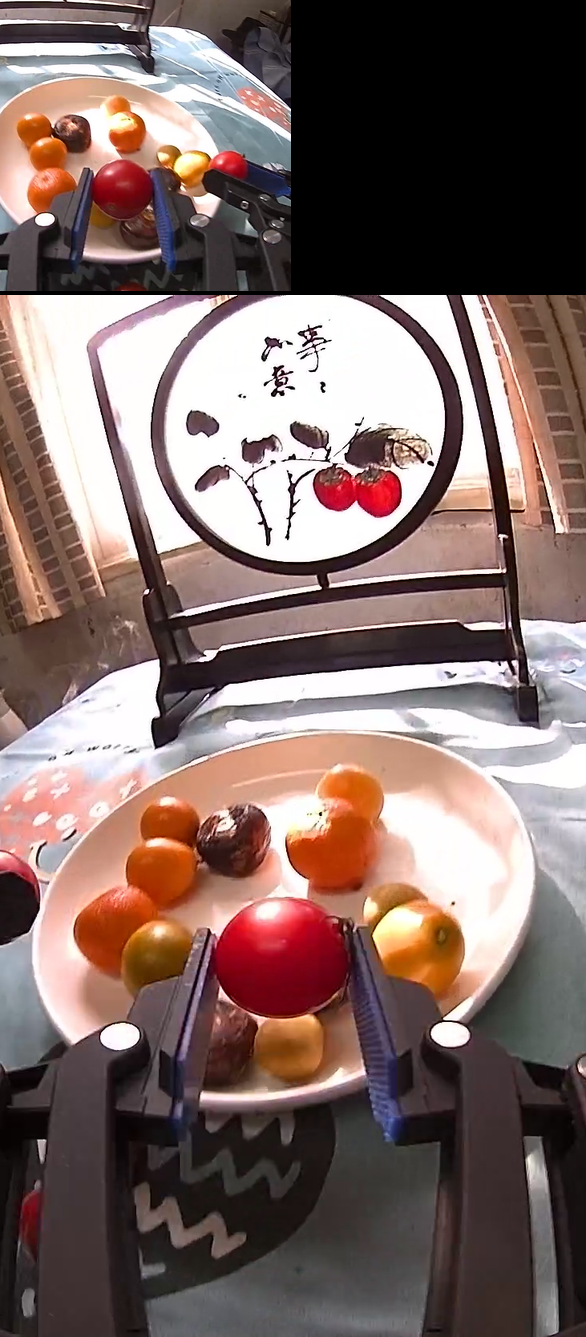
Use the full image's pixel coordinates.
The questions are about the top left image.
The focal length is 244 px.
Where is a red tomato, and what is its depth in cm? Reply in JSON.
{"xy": [122, 190], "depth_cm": 10.3}
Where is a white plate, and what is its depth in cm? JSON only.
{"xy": [2, 177], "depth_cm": 19.8}
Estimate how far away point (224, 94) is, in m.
0.443
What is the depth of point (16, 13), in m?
0.891
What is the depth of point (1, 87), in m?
0.326
